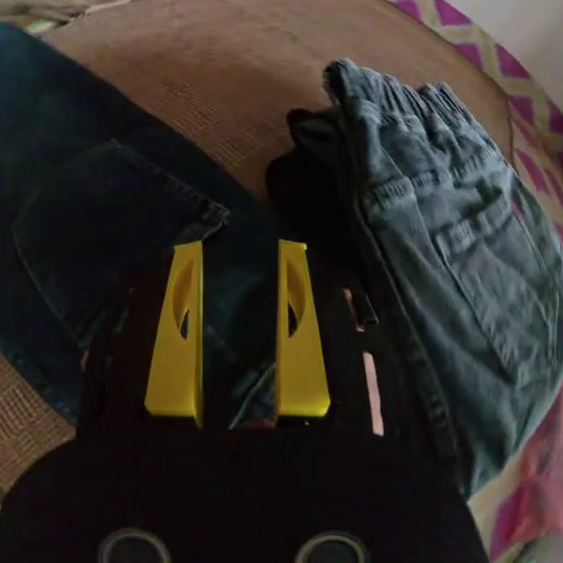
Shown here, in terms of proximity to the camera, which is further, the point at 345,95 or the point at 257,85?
the point at 257,85

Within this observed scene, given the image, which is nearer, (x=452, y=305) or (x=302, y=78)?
(x=452, y=305)

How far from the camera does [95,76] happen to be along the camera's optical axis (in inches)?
12.10

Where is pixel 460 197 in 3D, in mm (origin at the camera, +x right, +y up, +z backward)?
(191, 81, -252)

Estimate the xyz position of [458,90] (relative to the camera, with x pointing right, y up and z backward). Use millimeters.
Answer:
(650, 631, -719)

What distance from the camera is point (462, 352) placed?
0.21 metres

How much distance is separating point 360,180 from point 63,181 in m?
0.32

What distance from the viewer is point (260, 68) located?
1.394 ft

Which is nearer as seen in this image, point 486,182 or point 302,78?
point 486,182

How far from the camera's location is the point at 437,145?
0.824 feet

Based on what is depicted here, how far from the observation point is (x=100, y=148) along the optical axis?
0.891 ft

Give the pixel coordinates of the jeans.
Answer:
(64, 189)

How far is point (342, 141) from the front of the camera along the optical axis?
0.24 meters

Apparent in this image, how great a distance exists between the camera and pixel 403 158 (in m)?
0.22

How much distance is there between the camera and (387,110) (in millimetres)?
227

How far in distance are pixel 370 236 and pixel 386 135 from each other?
0.310ft

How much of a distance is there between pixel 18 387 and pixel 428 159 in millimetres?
463

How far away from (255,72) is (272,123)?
146 millimetres
